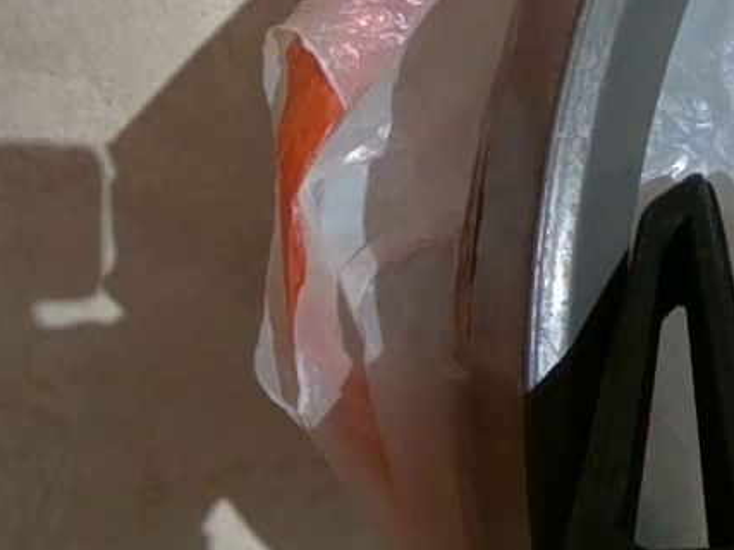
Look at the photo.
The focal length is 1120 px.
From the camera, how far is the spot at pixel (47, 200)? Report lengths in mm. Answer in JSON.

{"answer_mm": 391}

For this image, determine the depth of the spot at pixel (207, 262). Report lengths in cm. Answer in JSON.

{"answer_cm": 39.4}

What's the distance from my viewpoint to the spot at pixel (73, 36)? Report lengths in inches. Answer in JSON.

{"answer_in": 15.4}

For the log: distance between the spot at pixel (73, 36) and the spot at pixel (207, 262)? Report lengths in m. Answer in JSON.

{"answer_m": 0.084}

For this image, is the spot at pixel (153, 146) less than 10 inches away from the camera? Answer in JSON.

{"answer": false}

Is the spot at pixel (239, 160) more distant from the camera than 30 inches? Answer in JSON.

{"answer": false}

